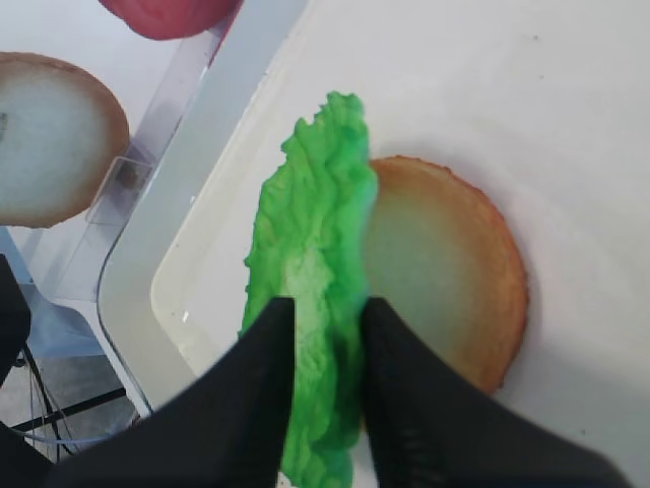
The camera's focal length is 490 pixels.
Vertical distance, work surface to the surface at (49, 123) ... 52 millimetres
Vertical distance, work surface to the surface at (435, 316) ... 15 millimetres
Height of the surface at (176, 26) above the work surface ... 32 millimetres
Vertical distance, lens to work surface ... 167 millimetres
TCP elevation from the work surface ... 65 millimetres
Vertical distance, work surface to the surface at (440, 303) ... 15 millimetres
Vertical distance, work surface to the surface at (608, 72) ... 0 millimetres
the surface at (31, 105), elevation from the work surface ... 63 millimetres
